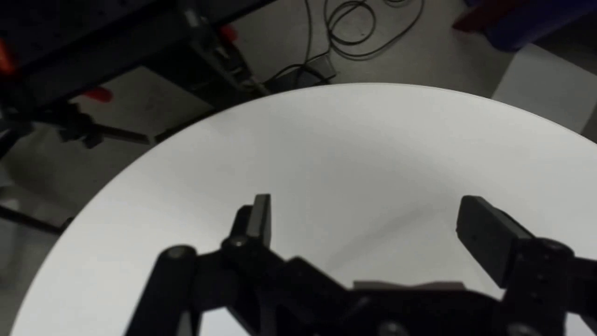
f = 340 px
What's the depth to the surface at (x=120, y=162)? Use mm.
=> 1211 mm.
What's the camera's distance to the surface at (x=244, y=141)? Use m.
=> 0.396 m.
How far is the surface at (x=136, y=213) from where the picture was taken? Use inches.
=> 16.0 in.
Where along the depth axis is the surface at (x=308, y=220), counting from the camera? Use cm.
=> 39.0 cm.
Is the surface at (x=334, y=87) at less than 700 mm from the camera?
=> Yes.
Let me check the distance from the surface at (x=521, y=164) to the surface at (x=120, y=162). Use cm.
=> 121.5 cm.
